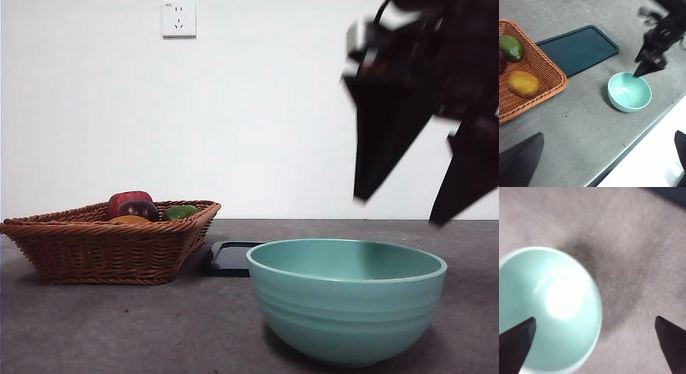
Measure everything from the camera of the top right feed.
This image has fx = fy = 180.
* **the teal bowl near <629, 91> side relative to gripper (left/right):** Right.
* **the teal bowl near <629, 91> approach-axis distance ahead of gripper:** 0.395 meters.
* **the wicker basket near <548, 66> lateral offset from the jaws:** Left: 0.154 meters.
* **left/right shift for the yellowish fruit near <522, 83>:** Left: 0.198 meters.
